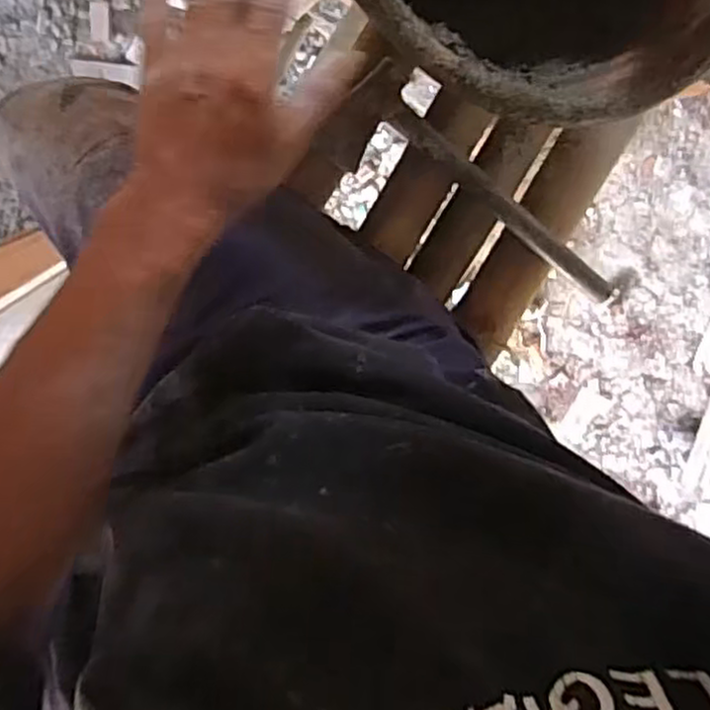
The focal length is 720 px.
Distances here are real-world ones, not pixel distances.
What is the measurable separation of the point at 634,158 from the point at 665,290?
45.8cm

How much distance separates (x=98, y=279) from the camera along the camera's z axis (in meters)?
0.33

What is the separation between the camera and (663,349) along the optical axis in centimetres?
253.0

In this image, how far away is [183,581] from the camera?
14.24 inches

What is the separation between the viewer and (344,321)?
0.47m

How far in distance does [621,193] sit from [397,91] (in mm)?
2014

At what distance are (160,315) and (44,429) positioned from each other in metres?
0.07

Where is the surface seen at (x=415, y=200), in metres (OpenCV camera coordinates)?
(0.051, -0.134, 0.600)

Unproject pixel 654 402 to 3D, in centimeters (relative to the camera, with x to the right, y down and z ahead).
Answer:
(101.5, 12.9, 258.6)

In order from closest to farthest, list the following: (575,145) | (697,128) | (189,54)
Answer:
1. (189,54)
2. (575,145)
3. (697,128)

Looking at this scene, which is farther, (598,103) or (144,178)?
(598,103)

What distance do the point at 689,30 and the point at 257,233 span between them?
309 millimetres

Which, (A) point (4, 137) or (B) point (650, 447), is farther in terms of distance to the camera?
(B) point (650, 447)

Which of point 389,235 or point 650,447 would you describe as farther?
point 650,447

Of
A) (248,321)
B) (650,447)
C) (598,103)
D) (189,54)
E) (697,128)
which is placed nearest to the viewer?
(189,54)

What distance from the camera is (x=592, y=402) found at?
2.57m

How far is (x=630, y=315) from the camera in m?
2.49

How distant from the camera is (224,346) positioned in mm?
465

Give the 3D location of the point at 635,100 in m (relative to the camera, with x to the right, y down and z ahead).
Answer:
(0.164, -0.149, 0.400)

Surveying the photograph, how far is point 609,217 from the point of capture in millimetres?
2378

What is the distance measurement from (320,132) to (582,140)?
22.6cm

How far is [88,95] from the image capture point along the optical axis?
18.89 inches

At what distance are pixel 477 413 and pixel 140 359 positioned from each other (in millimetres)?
185
